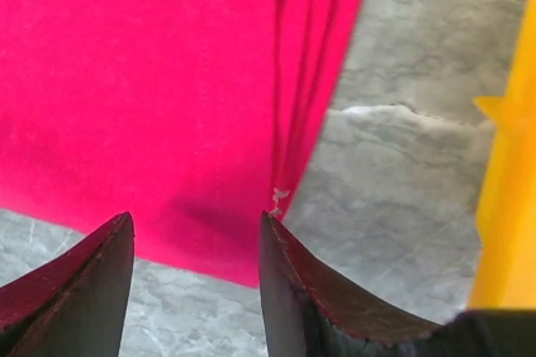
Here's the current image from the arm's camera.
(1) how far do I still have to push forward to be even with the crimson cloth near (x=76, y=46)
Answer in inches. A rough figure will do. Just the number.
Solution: 2
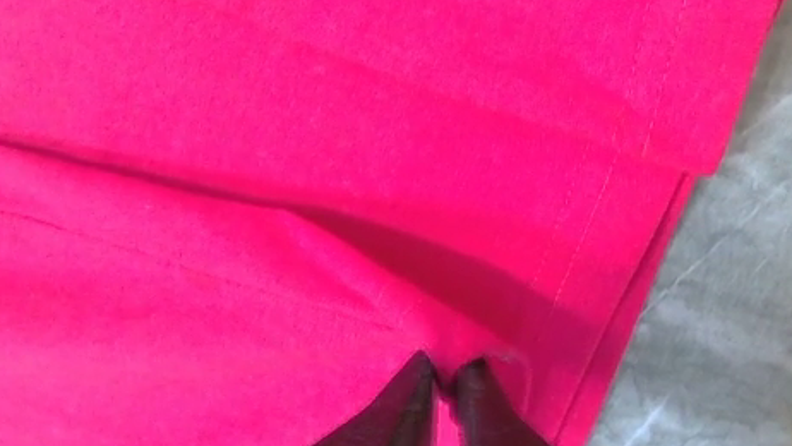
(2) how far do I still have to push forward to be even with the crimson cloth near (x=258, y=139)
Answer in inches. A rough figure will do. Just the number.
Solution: 2
